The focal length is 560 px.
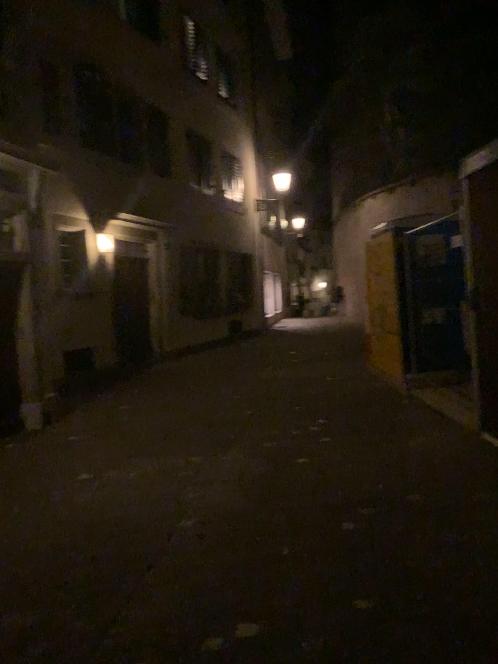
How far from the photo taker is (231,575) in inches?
118

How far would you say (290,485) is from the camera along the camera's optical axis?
423 centimetres

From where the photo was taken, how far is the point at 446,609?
2543 millimetres

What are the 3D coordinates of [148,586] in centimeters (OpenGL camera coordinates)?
(-53, -139, -295)

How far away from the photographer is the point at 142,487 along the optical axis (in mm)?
4348

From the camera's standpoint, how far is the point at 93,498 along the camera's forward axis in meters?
4.16

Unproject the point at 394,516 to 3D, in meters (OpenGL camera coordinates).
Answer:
(0.94, -1.23, -3.55)

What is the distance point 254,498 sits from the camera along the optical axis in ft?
13.2

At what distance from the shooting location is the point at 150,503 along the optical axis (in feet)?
13.3

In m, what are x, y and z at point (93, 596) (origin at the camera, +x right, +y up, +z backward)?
(-0.80, -1.41, -2.88)

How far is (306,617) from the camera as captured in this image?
8.43 feet

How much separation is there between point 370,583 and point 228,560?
0.81 metres

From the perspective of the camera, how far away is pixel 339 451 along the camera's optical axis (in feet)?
16.3

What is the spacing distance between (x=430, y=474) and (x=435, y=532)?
3.18 ft
